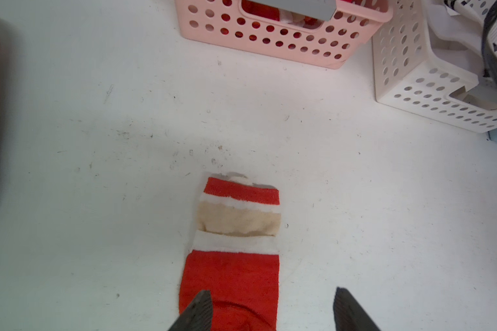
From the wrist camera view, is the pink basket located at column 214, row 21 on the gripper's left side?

yes

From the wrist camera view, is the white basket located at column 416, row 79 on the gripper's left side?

no

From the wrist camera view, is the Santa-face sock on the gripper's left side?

yes

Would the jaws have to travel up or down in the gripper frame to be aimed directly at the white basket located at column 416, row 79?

up

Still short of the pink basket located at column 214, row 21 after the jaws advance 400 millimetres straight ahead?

no

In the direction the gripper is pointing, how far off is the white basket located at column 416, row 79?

198 millimetres

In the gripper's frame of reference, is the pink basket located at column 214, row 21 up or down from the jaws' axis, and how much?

119 millimetres up

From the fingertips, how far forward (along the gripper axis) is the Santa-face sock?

74 millimetres

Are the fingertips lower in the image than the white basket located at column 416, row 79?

yes

